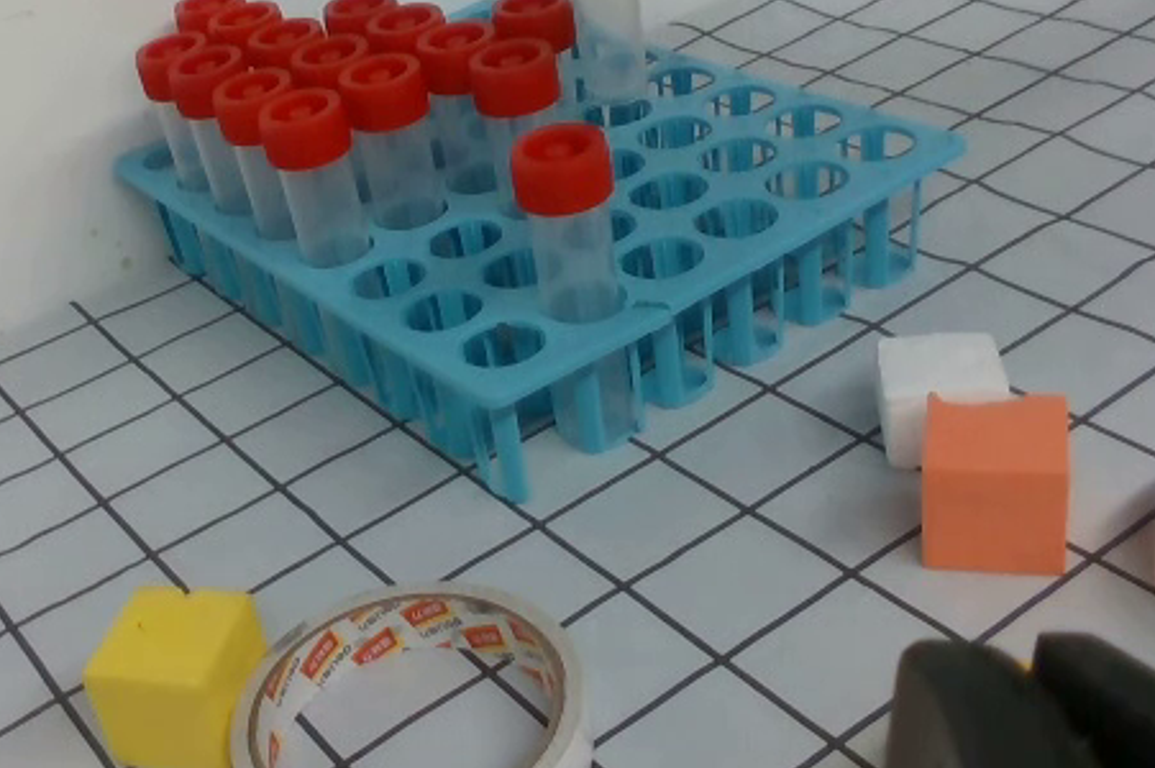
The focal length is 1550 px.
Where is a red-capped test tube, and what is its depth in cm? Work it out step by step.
Location: (385, 90)
Edge pixels: (375, 55), (418, 223)
Span in the image = √((418 − 375)² + (223 − 55)²) = 173 px
Real span ≈ 6.0 cm
Depth = focal length × real span ÷ span in the image = 1550 × 6.0 ÷ 173 = 53.8 cm
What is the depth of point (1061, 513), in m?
0.415
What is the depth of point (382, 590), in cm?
44.0
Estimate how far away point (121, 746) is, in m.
0.417
